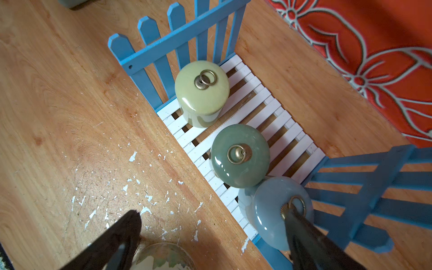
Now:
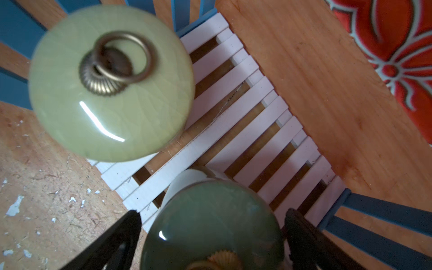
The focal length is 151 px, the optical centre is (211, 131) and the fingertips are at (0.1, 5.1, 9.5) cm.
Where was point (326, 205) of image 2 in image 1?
[311, 166]
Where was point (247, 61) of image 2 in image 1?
[253, 79]
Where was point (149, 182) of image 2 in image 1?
[200, 145]
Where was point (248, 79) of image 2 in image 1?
[254, 89]
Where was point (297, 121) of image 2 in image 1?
[287, 113]
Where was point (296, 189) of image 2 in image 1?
[287, 155]
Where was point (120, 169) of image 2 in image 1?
[185, 137]
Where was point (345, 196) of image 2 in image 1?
[324, 160]
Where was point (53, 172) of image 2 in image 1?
[150, 140]
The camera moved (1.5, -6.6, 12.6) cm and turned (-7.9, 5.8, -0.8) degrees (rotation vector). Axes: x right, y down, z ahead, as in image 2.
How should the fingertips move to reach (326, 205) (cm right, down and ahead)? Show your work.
Match in image 1: (311, 166)
Lens distortion: small
Corrected for the turn = (311, 166) rotated by (7.9, -5.8, 0.8) degrees = (288, 144)
Disparity in y = 144 − 205 = -61 px
Pixels from centre = 144 − 131 = 13 px
Depth = (focal length × move down − pixels from centre × move ahead) / disparity = (151 × (-6.6) − 13 × 12.6) / (-61) = (-996.6 − 163.8) / (-61) = -1160.4 / (-61) = 19.0 cm
Right of the camera ≈ 14.5 cm
Down from the camera ≈ 8.7 cm
Offset = (right, down, depth) − fingertips = (14.5, 8.7, 19.0) − (0.1, 5.1, 9.5) = (14.4, 3.6, 9.5) cm
Between the fingers? no
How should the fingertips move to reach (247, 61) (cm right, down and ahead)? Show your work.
Match in image 1: (253, 79)
Lens distortion: small
Corrected for the turn = (253, 79) rotated by (7.9, -5.8, 0.8) degrees = (240, 56)
Disparity in x = 240 − 247 = -7 px, too small to triangulate
Estimated depth ≈ 19.5 cm
Right of the camera ≈ 4.6 cm
Down from the camera ≈ -8.4 cm
Offset = (right, down, depth) − fingertips = (4.6, -8.4, 19.5) − (0.1, 5.1, 9.5) = (4.5, -13.5, 10.0) cm
Between the fingers? no
